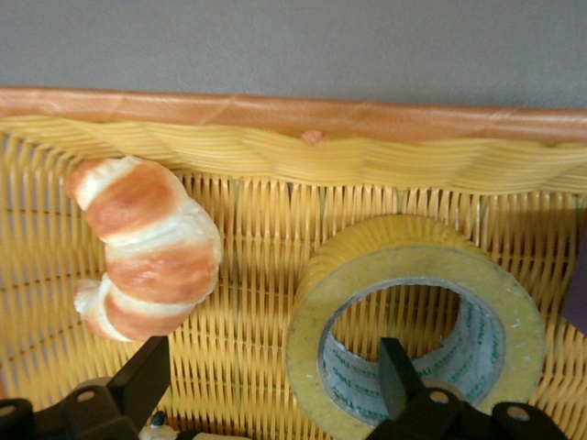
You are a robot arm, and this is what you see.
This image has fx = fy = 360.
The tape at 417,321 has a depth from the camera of 0.206m.
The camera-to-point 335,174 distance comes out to 0.175m.
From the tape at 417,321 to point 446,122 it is 0.128m.
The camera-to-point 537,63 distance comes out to 0.167m.
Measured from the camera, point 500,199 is 0.183m away.
